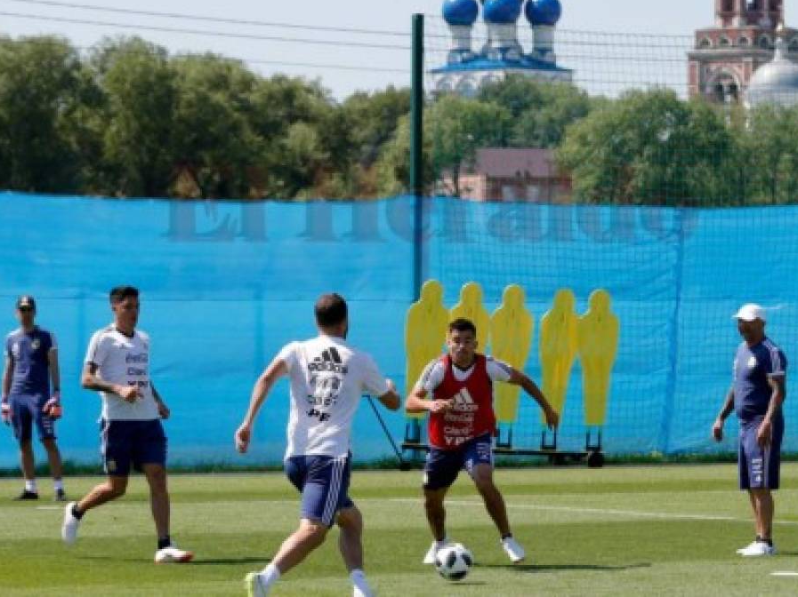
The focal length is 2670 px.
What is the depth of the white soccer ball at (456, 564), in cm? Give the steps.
Opposite edges: (435, 561), (473, 561)
True span ≈ 23.4 cm
Span in the image = 473 − 435 = 38 px
Distance = focal length × true span / span in the image = 2670 × 23.4 / 38 = 1644.2 cm
